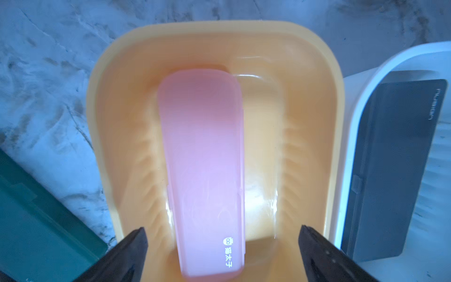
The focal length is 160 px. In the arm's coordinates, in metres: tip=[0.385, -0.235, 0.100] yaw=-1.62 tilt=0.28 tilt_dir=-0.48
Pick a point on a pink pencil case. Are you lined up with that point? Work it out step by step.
Pink pencil case: pixel (202, 159)
Where the gripper would land: (215, 186)
Offset right in the image ~ -0.012 m
Offset up in the image ~ 0.027 m
Image right, in the arm's axes = (cos(yaw), sin(yaw)) = (cos(-1.62), sin(-1.62)) = (-0.049, -0.999)
Image up, in the arm's axes = (-sin(yaw), cos(yaw)) = (0.999, -0.049)
Move = offset right * image right + offset up * image up = -0.012 * (-0.049, -0.999) + 0.027 * (0.999, -0.049) = (0.028, 0.011) m
Goal = tip + move = (0.385, -0.235) + (0.028, 0.011) = (0.413, -0.224) m
Distance to move = sqrt(0.028**2 + 0.011**2) = 0.030 m
Lined up (within 0.02 m)? 0.030 >= 0.02, so no
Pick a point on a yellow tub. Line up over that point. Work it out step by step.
Yellow tub: pixel (102, 122)
Where the gripper would land: (215, 186)
Offset right in the image ~ -0.072 m
Offset up in the image ~ 0.063 m
Image right, in the arm's axes = (cos(yaw), sin(yaw)) = (cos(-1.62), sin(-1.62)) = (-0.049, -0.999)
Image up, in the arm's axes = (-sin(yaw), cos(yaw)) = (0.999, -0.049)
Move = offset right * image right + offset up * image up = -0.072 * (-0.049, -0.999) + 0.063 * (0.999, -0.049) = (0.066, 0.069) m
Goal = tip + move = (0.385, -0.235) + (0.066, 0.069) = (0.451, -0.166) m
Distance to move = sqrt(0.066**2 + 0.069**2) = 0.095 m
Lined up already (within 0.02 m)? 0.095 >= 0.02, so no
